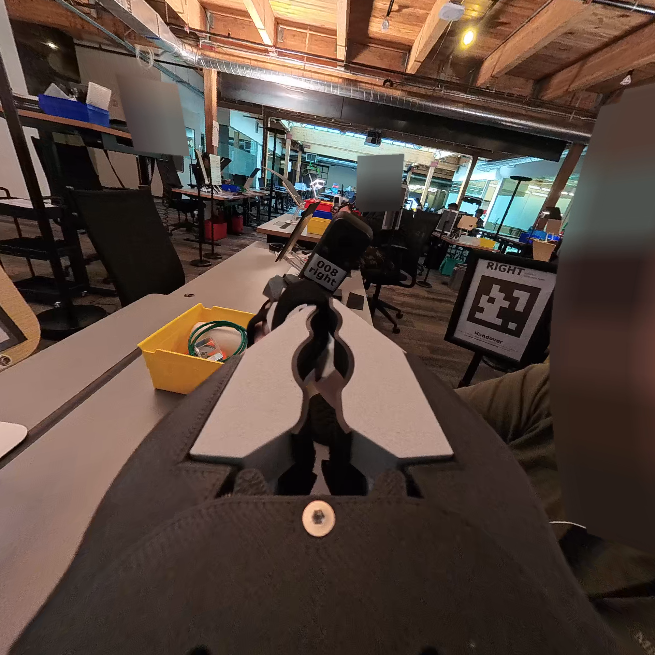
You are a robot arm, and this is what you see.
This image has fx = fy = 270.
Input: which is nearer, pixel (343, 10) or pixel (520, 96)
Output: pixel (343, 10)
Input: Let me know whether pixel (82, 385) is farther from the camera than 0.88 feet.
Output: yes
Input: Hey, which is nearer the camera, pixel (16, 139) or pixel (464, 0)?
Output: pixel (16, 139)
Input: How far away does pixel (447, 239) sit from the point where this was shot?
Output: roughly 14.5 feet
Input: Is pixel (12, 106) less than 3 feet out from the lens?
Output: no
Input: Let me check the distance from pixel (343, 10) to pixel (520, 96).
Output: roughly 11.1 feet
